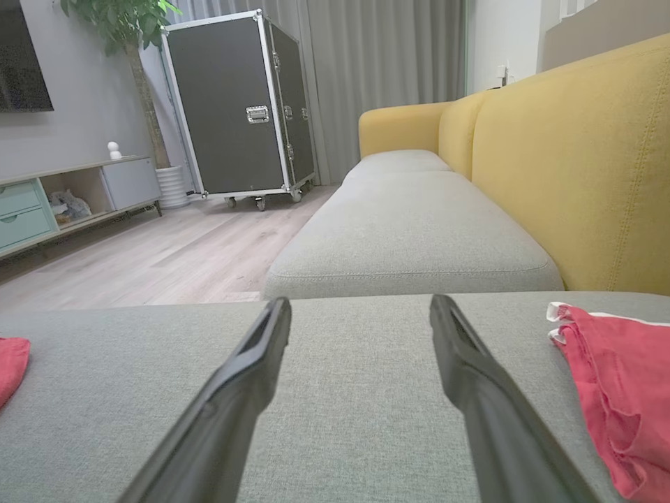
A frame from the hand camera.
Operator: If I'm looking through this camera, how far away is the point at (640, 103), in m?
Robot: Approximately 0.449 meters.
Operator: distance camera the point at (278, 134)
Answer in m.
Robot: Roughly 2.571 meters from the viewpoint.
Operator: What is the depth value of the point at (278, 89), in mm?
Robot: Looks like 2565 millimeters.
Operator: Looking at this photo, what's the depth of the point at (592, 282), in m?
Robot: The depth is 0.535 meters.
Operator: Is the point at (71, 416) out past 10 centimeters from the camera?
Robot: Yes.
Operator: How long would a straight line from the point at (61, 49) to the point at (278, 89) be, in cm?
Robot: Around 157.4 centimeters.
